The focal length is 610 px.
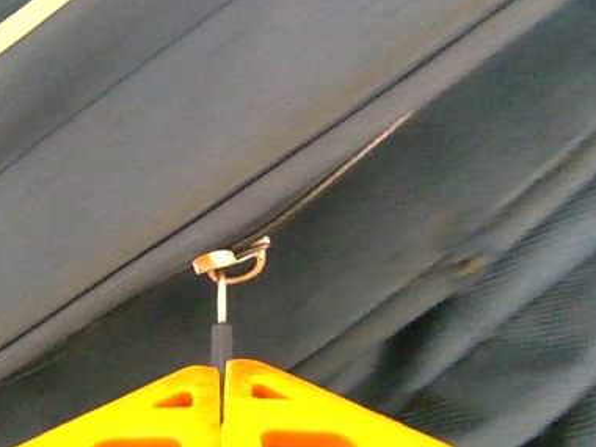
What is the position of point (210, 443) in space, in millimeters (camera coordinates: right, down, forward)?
(-10, 24, 70)

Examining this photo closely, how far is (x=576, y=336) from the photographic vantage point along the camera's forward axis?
151 mm

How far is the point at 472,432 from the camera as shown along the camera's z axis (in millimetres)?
145

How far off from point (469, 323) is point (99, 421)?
93mm

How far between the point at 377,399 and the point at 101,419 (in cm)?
8.3

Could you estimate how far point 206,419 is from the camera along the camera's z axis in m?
0.07

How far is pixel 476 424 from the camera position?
0.479 feet

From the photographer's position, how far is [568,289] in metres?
0.15

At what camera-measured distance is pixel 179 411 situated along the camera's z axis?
0.08 metres

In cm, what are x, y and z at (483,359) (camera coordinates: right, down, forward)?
(4.2, 3.1, 15.0)

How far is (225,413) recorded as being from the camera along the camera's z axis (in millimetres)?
76

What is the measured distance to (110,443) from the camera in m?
0.07

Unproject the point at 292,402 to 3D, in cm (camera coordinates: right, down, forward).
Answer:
(-0.1, 2.2, 8.0)

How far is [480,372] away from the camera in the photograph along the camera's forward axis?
150 millimetres
